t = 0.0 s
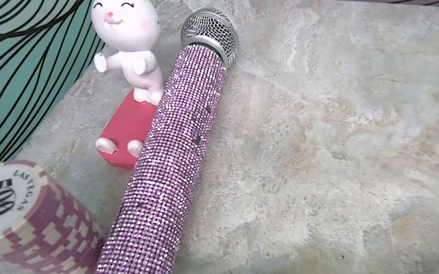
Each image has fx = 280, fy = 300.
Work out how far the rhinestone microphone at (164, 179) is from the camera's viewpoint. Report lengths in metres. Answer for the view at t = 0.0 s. 0.175 meters.
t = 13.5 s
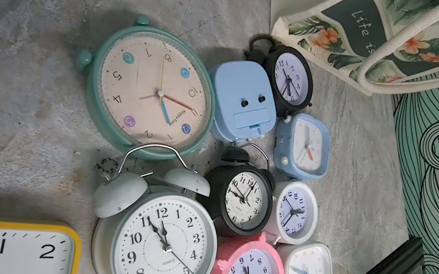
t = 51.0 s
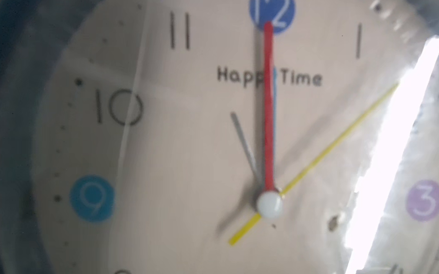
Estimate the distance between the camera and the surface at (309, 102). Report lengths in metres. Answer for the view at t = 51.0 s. 0.071 meters.
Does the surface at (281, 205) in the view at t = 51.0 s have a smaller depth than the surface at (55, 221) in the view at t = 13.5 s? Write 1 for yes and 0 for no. 1
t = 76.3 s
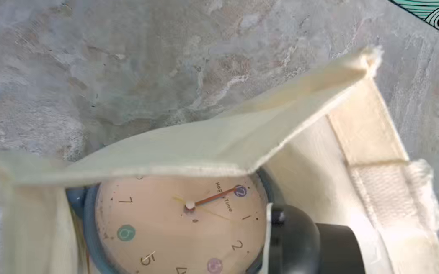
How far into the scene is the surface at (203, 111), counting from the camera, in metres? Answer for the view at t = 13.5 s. 0.340 meters.
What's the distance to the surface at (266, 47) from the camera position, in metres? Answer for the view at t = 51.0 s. 0.072 meters.
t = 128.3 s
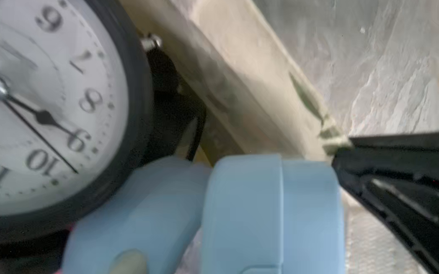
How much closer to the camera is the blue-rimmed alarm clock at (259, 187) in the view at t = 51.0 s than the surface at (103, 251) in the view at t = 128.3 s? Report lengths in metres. 0.031 meters.
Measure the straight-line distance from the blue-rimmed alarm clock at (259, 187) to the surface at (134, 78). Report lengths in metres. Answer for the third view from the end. 0.040 meters.
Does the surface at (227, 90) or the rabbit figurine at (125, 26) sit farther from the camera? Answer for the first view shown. The surface at (227, 90).
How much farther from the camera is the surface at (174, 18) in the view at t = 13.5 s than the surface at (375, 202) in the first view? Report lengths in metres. 0.203 meters.
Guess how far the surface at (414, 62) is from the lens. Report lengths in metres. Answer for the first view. 0.261 meters.
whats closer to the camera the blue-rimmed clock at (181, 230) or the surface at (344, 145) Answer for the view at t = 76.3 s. The surface at (344, 145).
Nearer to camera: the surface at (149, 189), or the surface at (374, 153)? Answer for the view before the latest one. The surface at (374, 153).
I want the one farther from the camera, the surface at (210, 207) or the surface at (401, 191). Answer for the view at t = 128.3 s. The surface at (401, 191).
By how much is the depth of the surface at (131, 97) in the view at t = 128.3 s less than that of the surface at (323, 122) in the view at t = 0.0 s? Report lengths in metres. 0.120 meters.
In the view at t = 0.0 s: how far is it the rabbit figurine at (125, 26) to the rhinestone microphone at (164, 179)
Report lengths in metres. 0.103 meters.
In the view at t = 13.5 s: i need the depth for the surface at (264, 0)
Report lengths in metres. 0.461 meters.
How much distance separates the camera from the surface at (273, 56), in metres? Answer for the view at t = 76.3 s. 0.407 meters.
